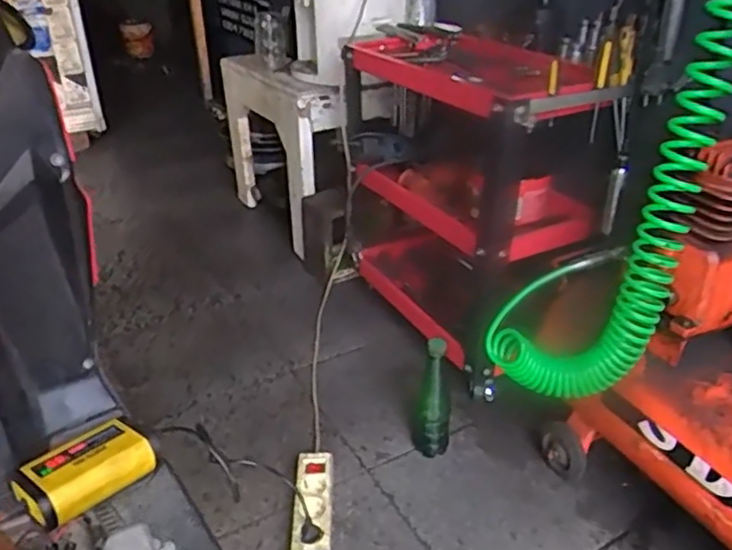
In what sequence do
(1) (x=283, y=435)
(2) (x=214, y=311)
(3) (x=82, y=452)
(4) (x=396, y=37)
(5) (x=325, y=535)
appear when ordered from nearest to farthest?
(3) (x=82, y=452) < (5) (x=325, y=535) < (1) (x=283, y=435) < (4) (x=396, y=37) < (2) (x=214, y=311)

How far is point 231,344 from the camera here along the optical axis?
1381 mm

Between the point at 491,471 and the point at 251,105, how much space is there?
43.21 inches

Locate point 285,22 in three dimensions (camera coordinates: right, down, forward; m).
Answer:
(-0.205, -0.644, 1.674)

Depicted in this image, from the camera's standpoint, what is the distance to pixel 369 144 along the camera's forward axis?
1.348 meters

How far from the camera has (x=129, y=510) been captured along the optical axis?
0.642 meters

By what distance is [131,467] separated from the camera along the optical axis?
655 millimetres

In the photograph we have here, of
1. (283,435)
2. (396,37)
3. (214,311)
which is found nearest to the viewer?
(283,435)

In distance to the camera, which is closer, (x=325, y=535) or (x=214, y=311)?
(x=325, y=535)

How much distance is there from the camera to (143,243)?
1741mm

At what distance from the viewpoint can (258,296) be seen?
1499 millimetres

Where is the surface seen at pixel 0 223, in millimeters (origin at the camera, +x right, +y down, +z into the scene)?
(-363, -51, 651)

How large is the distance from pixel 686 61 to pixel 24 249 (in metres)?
0.757

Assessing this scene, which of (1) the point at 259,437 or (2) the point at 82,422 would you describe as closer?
(2) the point at 82,422

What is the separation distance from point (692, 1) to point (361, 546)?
882 mm

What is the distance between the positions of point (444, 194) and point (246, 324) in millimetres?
525

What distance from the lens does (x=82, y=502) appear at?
62.1 cm

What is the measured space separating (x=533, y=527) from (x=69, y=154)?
2.605 ft

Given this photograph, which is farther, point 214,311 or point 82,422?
point 214,311

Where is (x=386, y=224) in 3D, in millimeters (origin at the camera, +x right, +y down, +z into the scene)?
(47, -117, 1522)

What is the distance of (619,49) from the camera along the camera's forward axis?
0.951 meters

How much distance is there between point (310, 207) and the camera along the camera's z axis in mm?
1516

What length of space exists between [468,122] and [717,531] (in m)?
0.750
